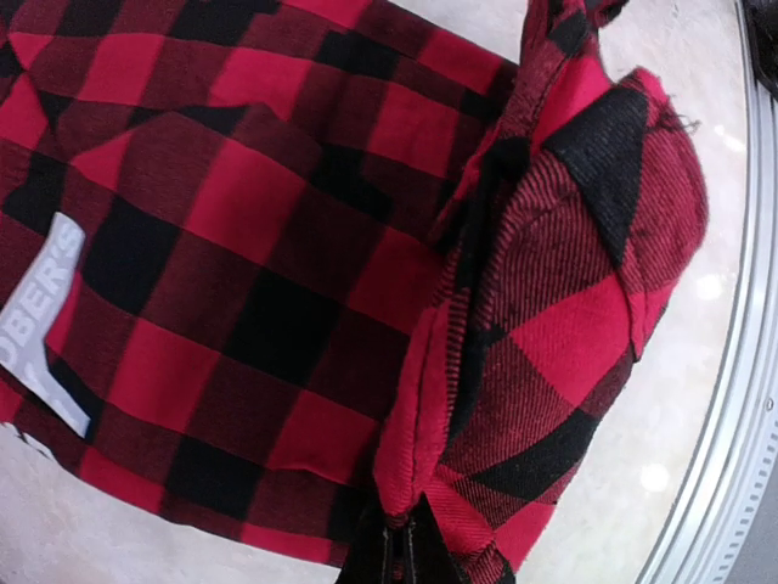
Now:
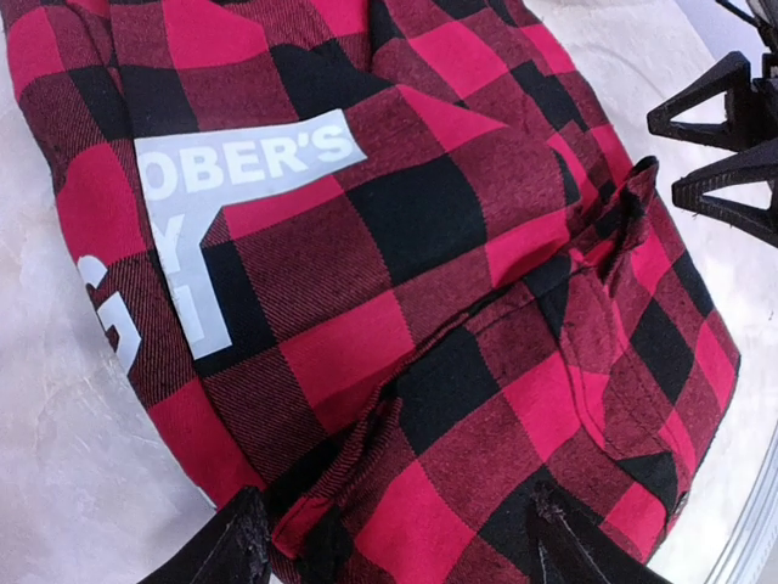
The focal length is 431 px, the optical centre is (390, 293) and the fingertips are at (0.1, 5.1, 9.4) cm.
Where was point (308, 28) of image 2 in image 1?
[16, 160]
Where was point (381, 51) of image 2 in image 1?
[60, 133]
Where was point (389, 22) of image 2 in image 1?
[51, 100]
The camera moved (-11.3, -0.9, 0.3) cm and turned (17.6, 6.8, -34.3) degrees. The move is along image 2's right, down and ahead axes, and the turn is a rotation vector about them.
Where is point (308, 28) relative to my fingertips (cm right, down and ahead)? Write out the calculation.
Same point in image 1: (16, 160)
Lens distortion: too large to triangulate
Depth by eye: about 15.6 cm
Right of the camera: about -3.5 cm
Down from the camera: about -11.2 cm
From the fingertips = (right, down, depth) - fingertips = (-3.5, -11.2, 15.6) - (0.1, 5.1, 9.4) = (-3.6, -16.3, 6.2) cm
Between the fingers? no
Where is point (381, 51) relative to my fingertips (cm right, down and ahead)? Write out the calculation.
Same point in image 1: (60, 133)
Lens distortion: too large to triangulate
Depth by eye: about 16.0 cm
Right of the camera: about -0.4 cm
Down from the camera: about -10.0 cm
From the fingertips = (right, down, depth) - fingertips = (-0.4, -10.0, 16.0) - (0.1, 5.1, 9.4) = (-0.5, -15.1, 6.6) cm
Between the fingers? no
